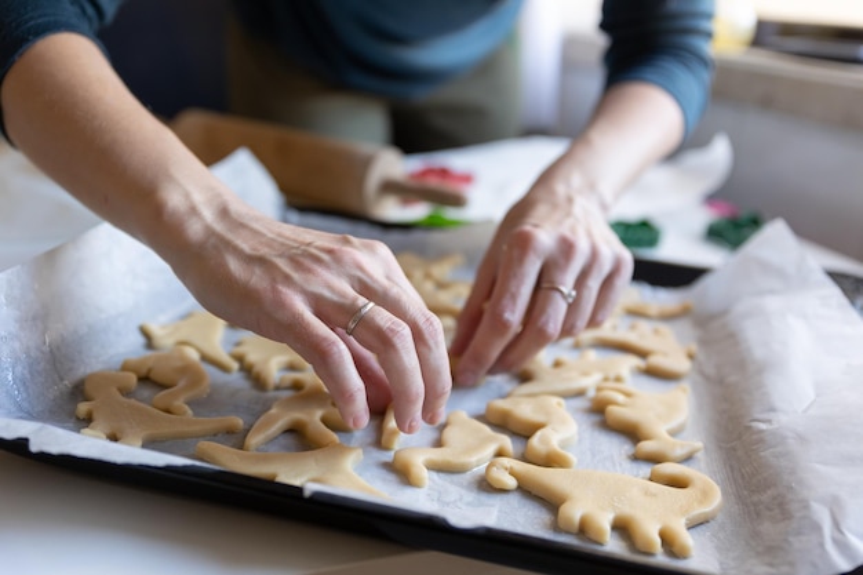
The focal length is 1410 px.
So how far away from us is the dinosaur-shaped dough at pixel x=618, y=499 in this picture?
64.1 cm
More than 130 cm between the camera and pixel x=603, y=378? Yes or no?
no
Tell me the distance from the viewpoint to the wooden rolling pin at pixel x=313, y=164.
110.6 cm
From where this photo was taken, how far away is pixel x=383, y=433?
69.0 cm
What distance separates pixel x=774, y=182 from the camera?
126.5 cm
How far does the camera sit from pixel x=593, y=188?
82.9 cm
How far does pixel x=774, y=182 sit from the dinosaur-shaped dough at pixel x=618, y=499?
68.9 cm
